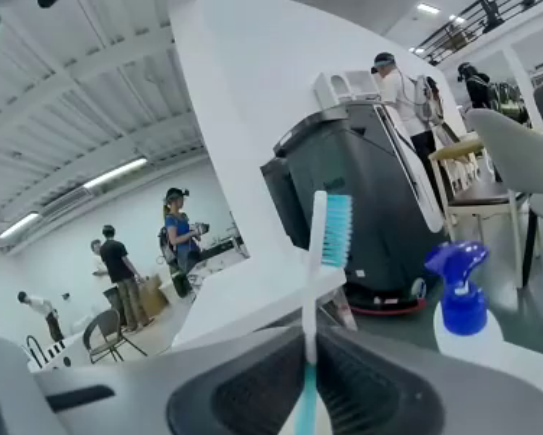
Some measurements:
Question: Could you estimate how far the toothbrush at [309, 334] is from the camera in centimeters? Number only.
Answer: 10

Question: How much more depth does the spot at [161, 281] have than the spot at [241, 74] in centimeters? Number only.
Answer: 215

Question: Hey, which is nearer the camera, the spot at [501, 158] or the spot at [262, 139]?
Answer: spot at [501, 158]

